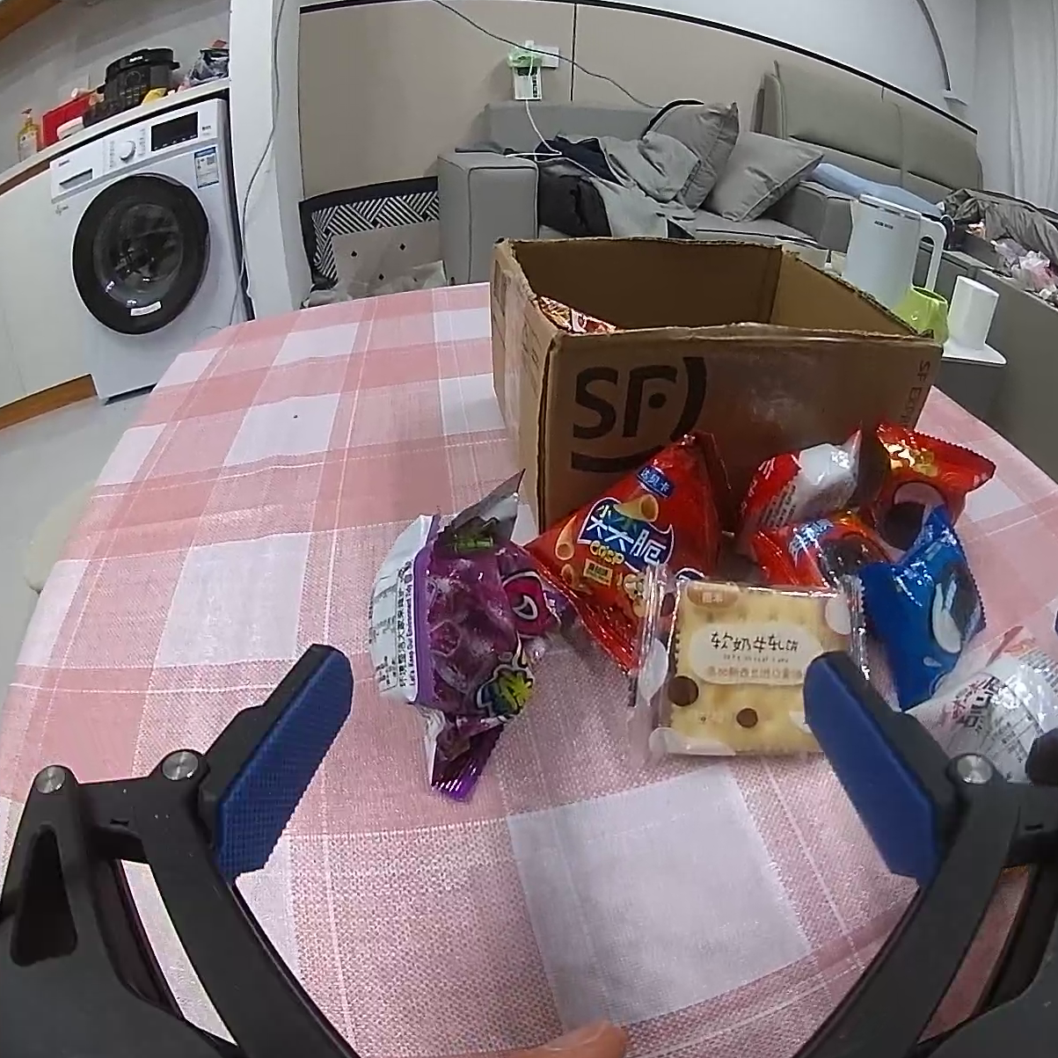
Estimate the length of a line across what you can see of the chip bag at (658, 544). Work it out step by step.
Actual span ≈ 8.9 cm
Opposite edges: (575, 609), (716, 501)
Apparent span = √((716 − 575)² + (609 − 501)²) = 178 px
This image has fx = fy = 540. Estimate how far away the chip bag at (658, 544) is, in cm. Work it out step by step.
Distance = focal length × actual span ÷ apparent span = 540 × 8.9 ÷ 178 = 27.0 cm
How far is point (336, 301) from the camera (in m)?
2.103
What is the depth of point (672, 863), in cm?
17.5
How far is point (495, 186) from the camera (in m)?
1.637
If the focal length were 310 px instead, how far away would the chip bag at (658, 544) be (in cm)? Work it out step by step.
Distance = focal length × actual span ÷ apparent span = 310 × 8.9 ÷ 178 = 15.5 cm
